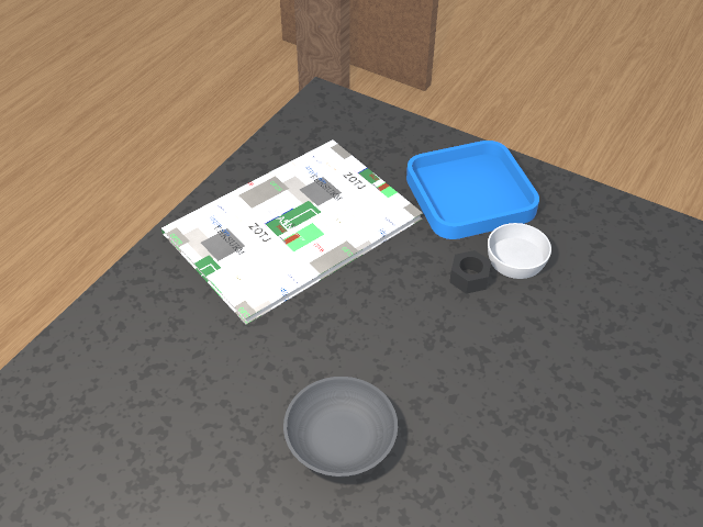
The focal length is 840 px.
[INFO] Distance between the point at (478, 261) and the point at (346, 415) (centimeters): 23
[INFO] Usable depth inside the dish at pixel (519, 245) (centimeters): 2
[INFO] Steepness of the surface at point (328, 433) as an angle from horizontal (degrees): 0
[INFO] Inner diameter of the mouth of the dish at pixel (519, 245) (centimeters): 6
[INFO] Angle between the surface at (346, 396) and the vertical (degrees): 48
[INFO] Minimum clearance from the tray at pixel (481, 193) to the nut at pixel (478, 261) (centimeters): 4
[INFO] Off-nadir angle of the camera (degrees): 42
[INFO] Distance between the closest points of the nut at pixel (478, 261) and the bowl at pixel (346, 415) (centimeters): 16
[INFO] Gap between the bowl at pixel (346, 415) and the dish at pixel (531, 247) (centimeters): 21
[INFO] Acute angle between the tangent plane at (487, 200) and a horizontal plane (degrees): 0
